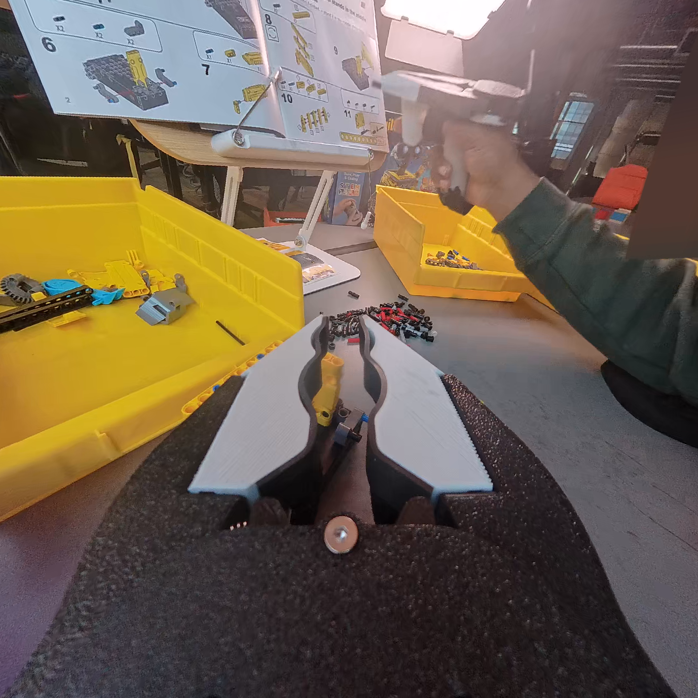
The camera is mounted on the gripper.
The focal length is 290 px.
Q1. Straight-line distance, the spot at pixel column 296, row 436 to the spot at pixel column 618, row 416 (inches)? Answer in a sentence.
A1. Taking depth into account, the spot at pixel column 296, row 436 and the spot at pixel column 618, row 416 are 14.2 inches apart.

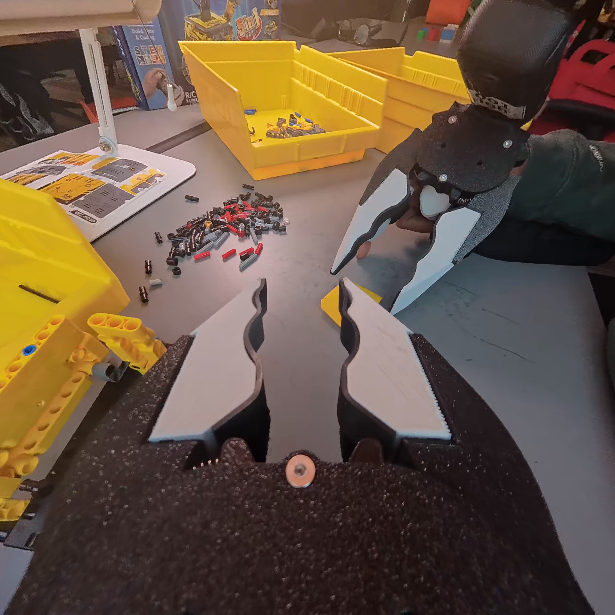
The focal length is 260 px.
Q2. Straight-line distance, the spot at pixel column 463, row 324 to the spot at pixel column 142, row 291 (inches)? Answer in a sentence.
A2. Taking depth into account, the spot at pixel column 463, row 324 and the spot at pixel column 142, row 291 are 11.2 inches apart.

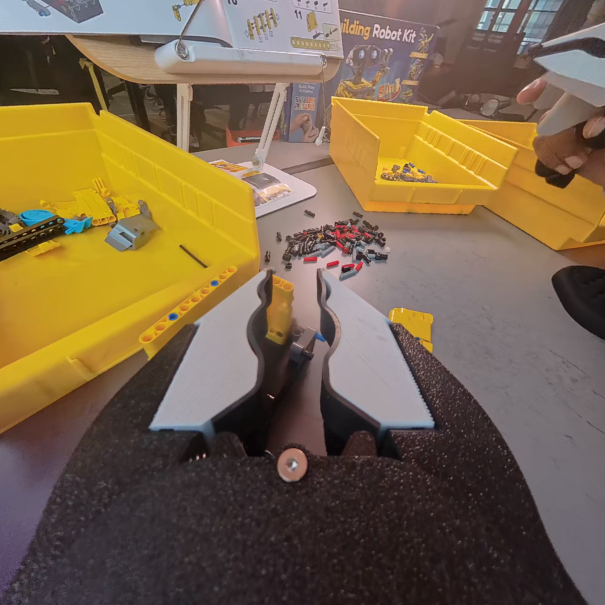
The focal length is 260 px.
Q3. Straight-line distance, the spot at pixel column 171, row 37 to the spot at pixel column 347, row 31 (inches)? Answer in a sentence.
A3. Taking depth into account, the spot at pixel column 171, row 37 and the spot at pixel column 347, row 31 are 18.4 inches apart.

